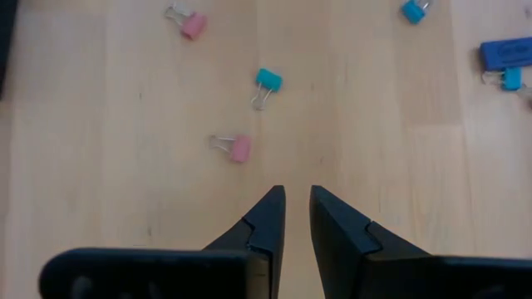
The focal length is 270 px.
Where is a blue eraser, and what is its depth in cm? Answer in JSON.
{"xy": [504, 54], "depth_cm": 18.8}
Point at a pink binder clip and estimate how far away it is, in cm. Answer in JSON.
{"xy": [238, 152], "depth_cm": 16.1}
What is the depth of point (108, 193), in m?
0.150
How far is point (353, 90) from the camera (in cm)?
17.7
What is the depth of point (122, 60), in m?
0.161
